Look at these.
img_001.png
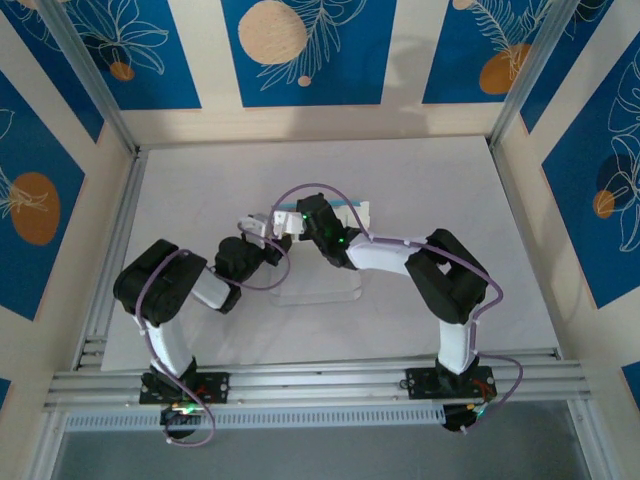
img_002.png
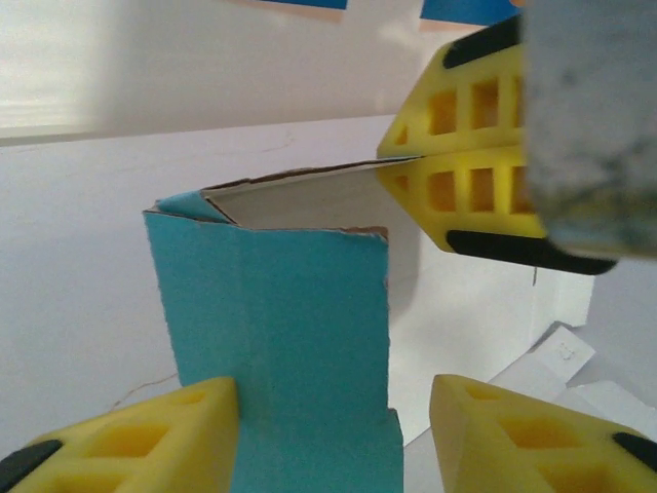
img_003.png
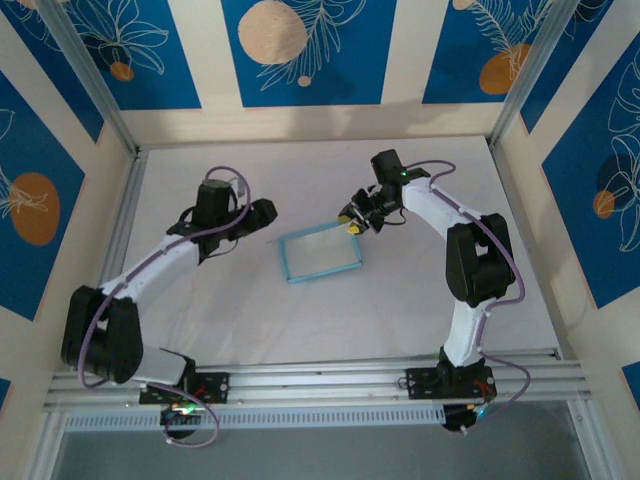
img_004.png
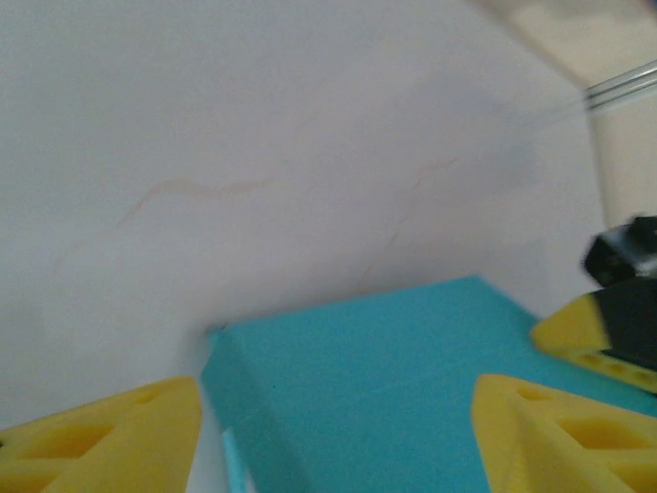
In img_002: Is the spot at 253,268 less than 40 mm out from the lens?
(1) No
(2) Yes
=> (1)
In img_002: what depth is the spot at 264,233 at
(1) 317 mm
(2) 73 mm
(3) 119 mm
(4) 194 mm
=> (2)
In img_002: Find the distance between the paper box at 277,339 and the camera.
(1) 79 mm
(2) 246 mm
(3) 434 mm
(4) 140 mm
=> (1)
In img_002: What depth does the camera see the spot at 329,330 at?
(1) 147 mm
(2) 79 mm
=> (2)
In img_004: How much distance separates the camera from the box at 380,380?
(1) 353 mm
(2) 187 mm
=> (2)
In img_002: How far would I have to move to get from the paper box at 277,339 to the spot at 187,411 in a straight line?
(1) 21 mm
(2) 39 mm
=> (1)
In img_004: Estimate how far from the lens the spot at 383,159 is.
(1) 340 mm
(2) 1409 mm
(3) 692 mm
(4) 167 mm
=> (1)
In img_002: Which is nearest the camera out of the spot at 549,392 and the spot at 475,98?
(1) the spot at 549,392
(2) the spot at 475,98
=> (2)
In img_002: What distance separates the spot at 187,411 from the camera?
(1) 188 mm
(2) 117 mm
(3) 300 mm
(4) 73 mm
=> (4)
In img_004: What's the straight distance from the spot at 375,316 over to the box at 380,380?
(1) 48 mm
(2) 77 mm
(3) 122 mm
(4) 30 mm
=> (1)
